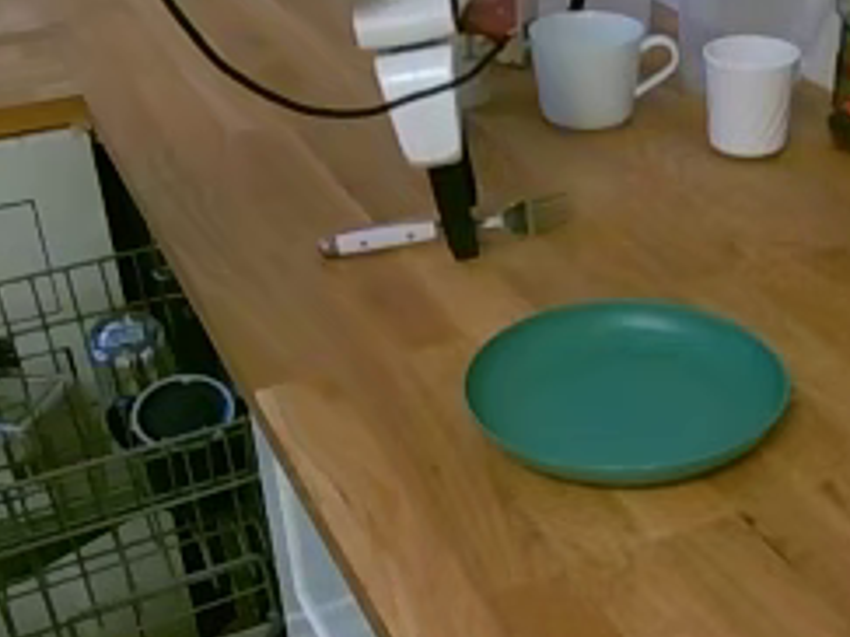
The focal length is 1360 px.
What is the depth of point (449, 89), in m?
0.872
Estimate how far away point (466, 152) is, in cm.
104.2
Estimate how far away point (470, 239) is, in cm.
98.6
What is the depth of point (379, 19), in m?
0.857
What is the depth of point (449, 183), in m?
0.950
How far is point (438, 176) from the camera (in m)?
0.945
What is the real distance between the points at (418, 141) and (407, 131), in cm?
0.9
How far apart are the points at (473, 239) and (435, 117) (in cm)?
12.7
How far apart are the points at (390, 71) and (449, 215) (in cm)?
13.0
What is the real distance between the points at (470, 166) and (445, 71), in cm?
18.3
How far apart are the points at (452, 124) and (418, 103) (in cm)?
2.6
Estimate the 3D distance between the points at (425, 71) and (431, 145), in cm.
4.8
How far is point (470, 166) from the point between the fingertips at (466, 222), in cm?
4.9
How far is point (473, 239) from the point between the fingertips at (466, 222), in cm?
5.1
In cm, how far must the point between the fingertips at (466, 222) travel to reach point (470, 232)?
5.4
